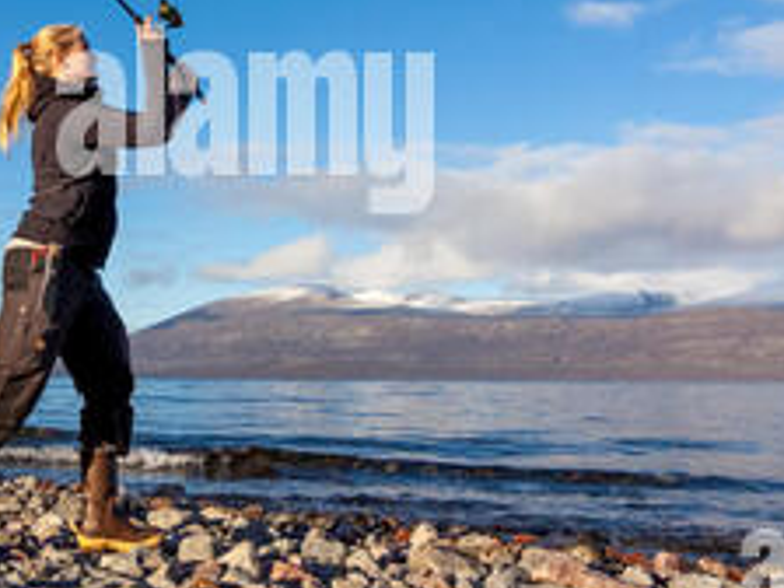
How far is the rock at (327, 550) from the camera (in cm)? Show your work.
Edges: (300, 548), (347, 548)
Actual size ≈ 31.7 cm
Size in the image = 347 − 300 = 47 px
Focal length ≈ 1020 px
Distance = focal length × actual size ÷ size in the image = 1020 × 31.7 ÷ 47 = 688.0 cm
